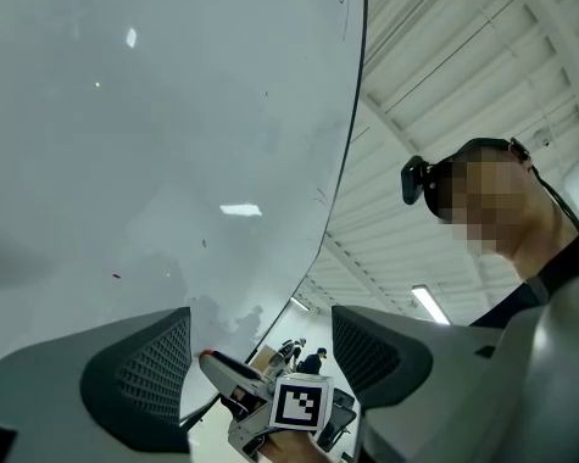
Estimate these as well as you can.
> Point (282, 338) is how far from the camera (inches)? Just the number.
226.0
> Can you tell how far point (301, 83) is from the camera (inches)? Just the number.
6.4
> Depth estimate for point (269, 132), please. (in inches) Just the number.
6.2
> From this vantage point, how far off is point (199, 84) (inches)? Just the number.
3.0
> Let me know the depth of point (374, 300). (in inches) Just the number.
146.0
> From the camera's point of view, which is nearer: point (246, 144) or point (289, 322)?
point (246, 144)
